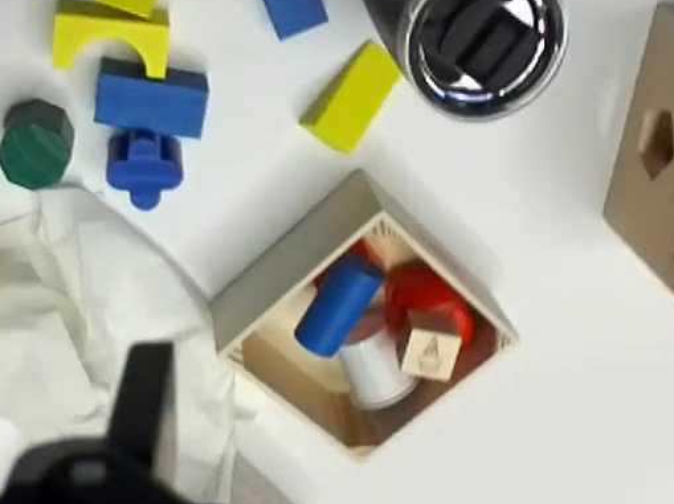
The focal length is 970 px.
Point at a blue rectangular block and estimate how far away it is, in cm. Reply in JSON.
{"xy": [141, 105], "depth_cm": 52.8}
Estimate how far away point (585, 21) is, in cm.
56.0
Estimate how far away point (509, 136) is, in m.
0.593
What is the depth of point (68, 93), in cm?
55.0
